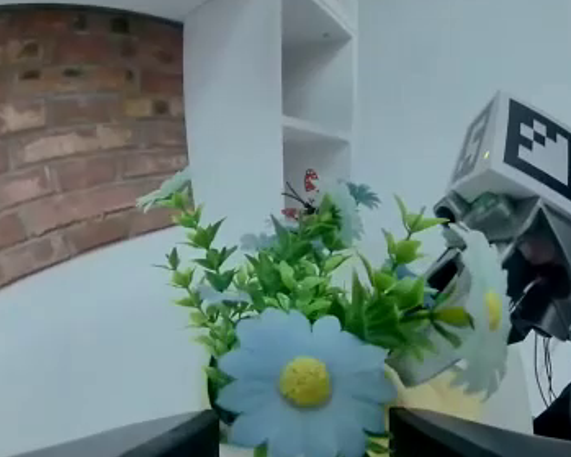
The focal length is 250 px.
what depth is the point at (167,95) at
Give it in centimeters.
Somewhere near 53 cm.
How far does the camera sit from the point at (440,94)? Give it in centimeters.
Depth: 47 cm.
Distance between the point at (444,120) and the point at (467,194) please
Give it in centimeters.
It's about 45 cm.
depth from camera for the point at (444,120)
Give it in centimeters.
The camera is 47 cm from the point at (444,120).
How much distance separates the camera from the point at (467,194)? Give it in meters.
It's 0.15 m away.
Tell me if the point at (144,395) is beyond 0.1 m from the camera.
Yes
